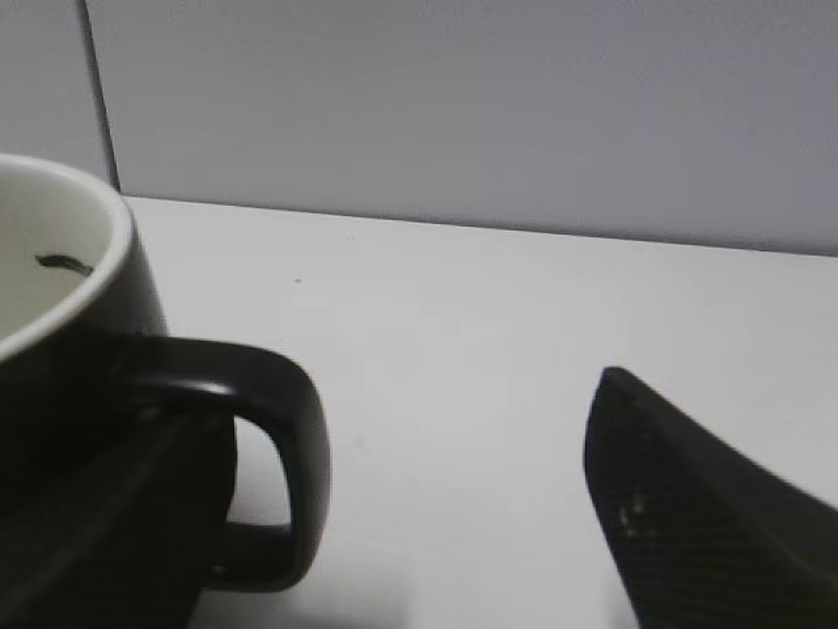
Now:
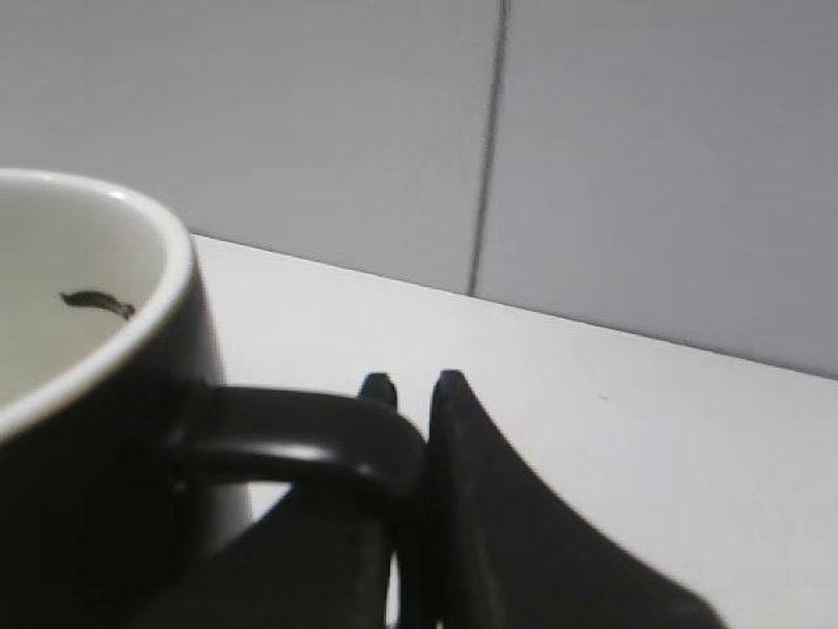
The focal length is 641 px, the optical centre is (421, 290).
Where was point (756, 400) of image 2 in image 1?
[388, 257]
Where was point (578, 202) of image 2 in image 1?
[167, 54]
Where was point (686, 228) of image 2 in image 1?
[296, 74]
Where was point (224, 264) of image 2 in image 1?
out of view
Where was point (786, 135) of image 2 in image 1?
out of view
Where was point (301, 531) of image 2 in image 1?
on the gripper
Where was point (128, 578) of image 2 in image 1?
on the gripper
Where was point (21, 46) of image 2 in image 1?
out of view
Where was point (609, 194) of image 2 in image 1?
[198, 39]
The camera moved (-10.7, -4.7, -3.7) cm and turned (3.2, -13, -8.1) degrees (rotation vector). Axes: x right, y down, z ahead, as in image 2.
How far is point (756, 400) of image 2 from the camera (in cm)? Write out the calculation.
Same point in image 1: (388, 257)
Lens distortion: small
With the camera's turn undone = (388, 257) rotated by (-3.2, 13, 8.1) degrees = (537, 299)
Parallax in x = 537 - 756 = -219 px
Pixels from centre = 537 - 421 = 116 px
Depth = (focal length × move right - pixels from centre × move ahead) / parallax = (641 × (-10.7) - 116 × (-3.7)) / (-219) = (-6858.7 - (-429.2)) / (-219) = -6429.5 / (-219) = 29.4 cm
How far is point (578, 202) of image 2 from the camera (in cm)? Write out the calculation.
Same point in image 1: (167, 54)
Lens distortion: small
With the camera's turn undone = (167, 54) rotated by (-3.2, 13, 8.1) degrees = (357, 84)
Parallax in x = 357 - 578 = -221 px
Pixels from centre = 357 - 421 = -64 px
Depth = (focal length × move right - pixels from centre × move ahead) / parallax = (641 × (-10.7) - (-64) × (-3.7)) / (-221) = (-6858.7 - 236.8) / (-221) = -7095.5 / (-221) = 32.1 cm
